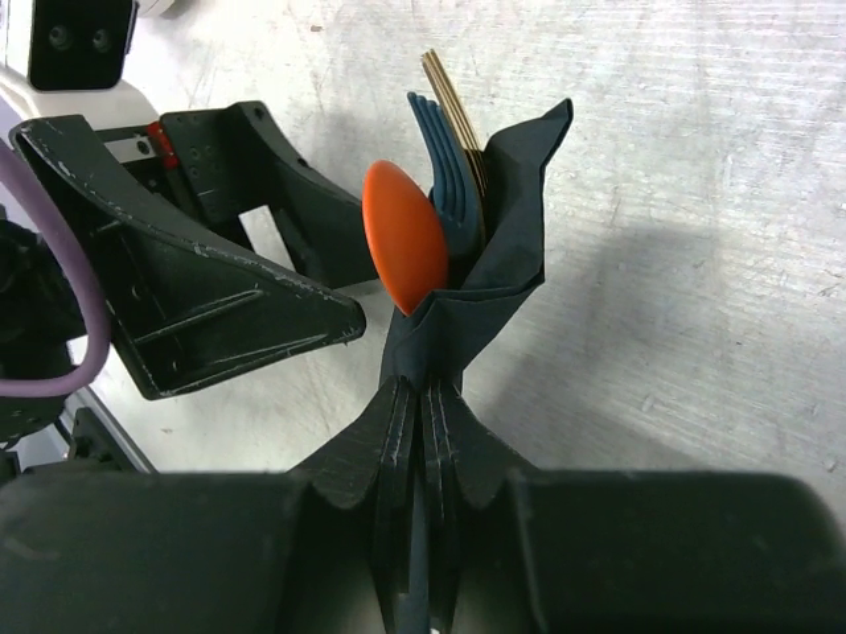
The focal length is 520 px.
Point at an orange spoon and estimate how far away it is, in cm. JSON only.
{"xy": [403, 231], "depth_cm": 12.6}
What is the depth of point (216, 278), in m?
0.177
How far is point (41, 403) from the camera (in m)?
0.272
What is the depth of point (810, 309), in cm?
15.7
